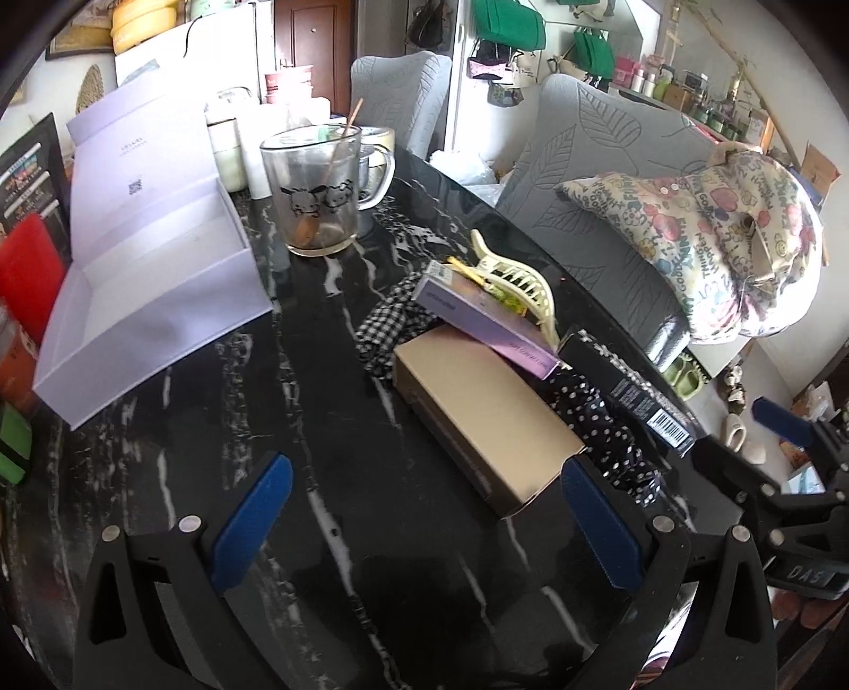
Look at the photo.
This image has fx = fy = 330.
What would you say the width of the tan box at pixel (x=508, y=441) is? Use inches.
2.0 inches, roughly.
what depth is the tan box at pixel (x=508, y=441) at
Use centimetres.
13.8 centimetres.
